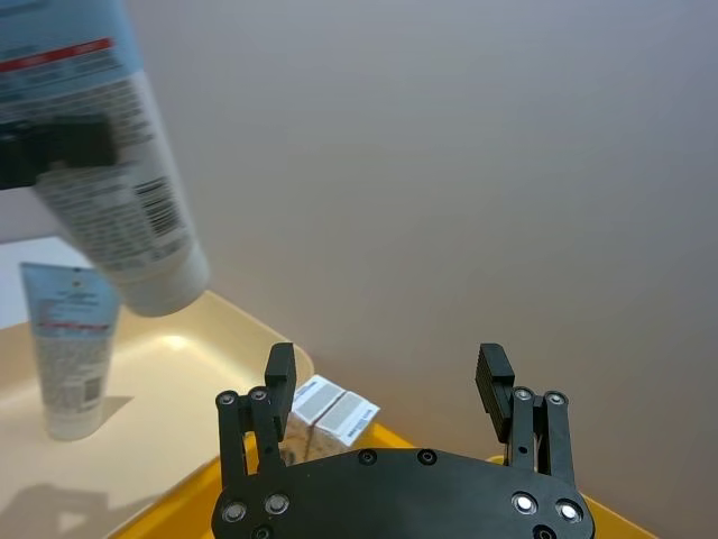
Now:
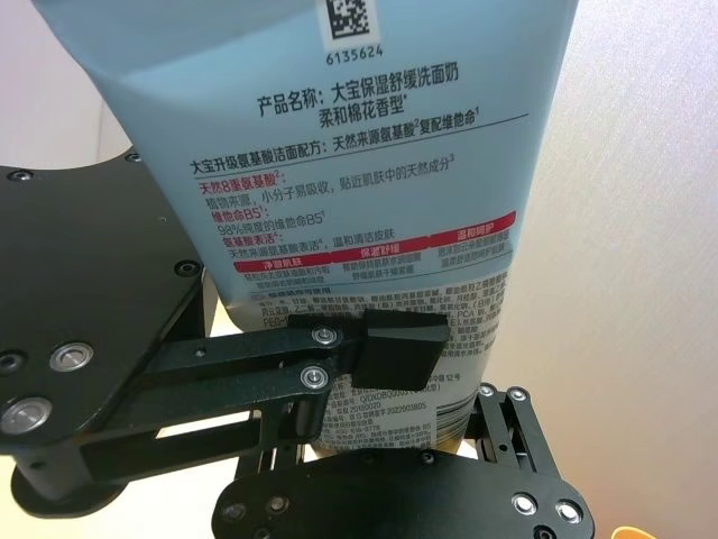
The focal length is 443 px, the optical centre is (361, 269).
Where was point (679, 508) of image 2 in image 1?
hidden
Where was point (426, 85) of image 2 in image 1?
out of view
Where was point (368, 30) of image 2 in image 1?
out of view
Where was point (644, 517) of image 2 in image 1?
hidden
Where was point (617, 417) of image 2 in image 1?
hidden
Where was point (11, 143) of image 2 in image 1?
out of view
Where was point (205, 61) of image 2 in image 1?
out of view
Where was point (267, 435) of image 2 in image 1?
on the gripper
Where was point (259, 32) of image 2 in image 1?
out of view
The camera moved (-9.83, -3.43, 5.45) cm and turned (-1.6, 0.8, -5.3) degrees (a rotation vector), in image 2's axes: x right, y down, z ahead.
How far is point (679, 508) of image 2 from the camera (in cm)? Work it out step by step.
Match in image 1: hidden, so can't triangulate
Depth ≈ 32.5 cm
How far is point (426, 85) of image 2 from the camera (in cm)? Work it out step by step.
Match in image 1: out of view, so can't triangulate
Depth ≈ 5.9 cm
